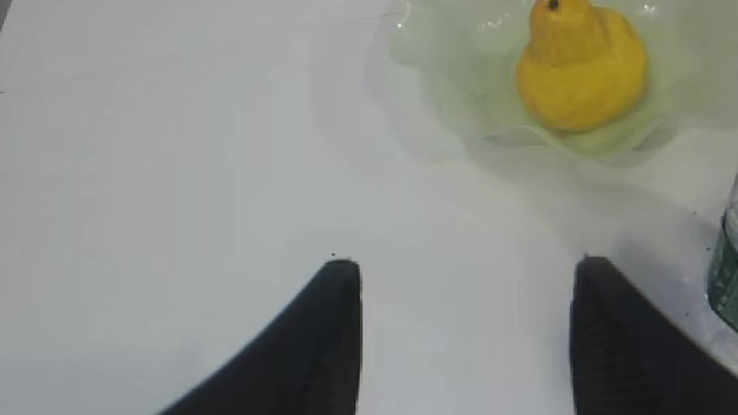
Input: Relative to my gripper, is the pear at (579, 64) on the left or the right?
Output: For the pear at (579, 64), it's right.
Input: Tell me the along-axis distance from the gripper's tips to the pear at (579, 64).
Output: Around 0.257 meters forward.
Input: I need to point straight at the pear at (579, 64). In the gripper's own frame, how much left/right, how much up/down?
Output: Move the gripper 0.063 meters right and 0.029 meters down.
